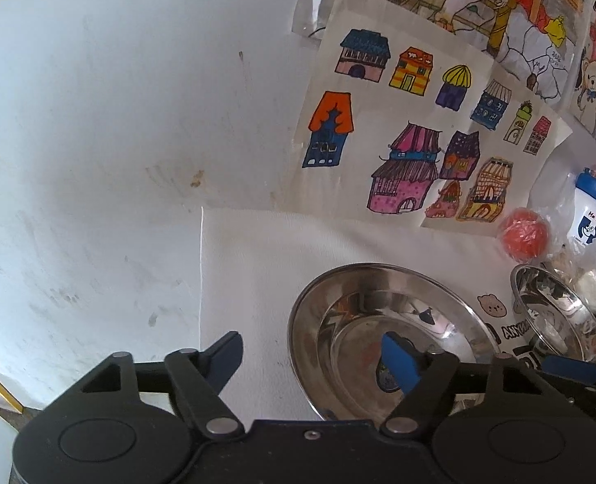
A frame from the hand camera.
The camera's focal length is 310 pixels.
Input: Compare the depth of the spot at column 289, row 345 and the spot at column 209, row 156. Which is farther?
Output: The spot at column 209, row 156.
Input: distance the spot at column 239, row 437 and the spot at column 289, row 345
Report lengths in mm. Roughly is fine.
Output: 113 mm.
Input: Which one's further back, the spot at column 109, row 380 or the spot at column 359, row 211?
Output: The spot at column 359, row 211.
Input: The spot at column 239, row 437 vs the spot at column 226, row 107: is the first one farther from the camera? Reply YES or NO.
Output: NO.
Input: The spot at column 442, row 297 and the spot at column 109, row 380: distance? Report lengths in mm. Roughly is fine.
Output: 225 mm.
